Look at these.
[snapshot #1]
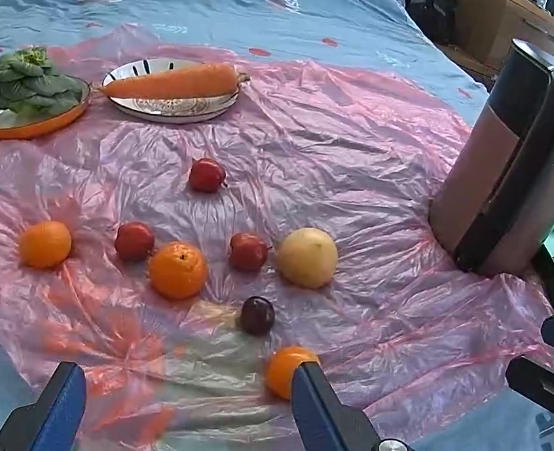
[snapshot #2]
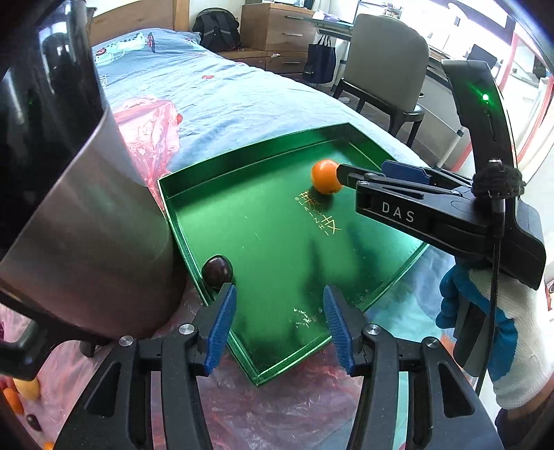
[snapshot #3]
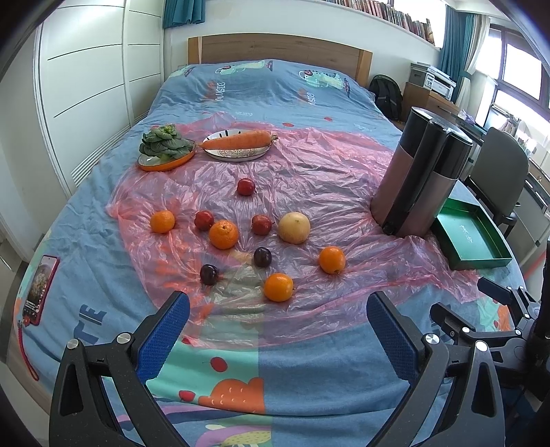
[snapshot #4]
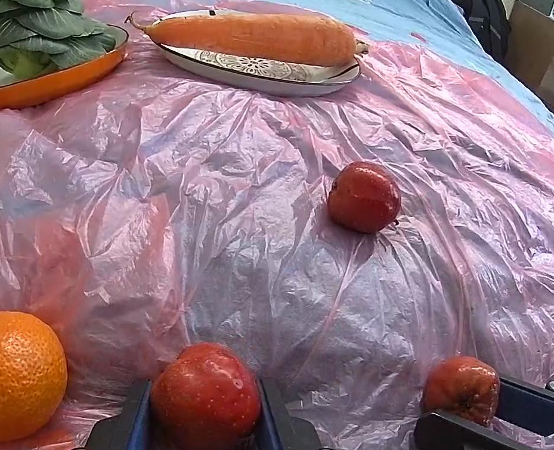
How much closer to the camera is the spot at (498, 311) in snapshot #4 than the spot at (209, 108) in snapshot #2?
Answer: 18.1 cm.
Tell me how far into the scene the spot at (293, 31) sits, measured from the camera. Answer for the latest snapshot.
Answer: 28.4 cm.
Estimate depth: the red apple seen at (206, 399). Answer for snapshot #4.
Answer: 8.8 cm.
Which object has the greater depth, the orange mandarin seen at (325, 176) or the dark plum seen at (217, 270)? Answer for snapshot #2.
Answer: The orange mandarin.
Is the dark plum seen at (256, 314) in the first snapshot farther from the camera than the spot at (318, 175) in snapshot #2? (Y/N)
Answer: Y.
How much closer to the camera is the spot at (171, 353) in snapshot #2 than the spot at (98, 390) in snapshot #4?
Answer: 3.8 cm.
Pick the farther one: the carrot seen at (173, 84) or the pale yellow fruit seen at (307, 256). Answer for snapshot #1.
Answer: The carrot.
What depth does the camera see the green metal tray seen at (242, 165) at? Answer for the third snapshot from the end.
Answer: 25.9 cm.
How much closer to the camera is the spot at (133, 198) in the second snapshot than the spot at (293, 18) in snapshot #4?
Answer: 18.5 cm.
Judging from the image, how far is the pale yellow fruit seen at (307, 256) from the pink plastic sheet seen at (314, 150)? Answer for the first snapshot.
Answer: 18.8 cm.
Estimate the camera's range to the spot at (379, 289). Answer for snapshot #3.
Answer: 28.3 cm.
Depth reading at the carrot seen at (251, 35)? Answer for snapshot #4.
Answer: 27.2 cm.
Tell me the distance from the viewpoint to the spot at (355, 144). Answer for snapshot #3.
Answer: 62.9 cm.
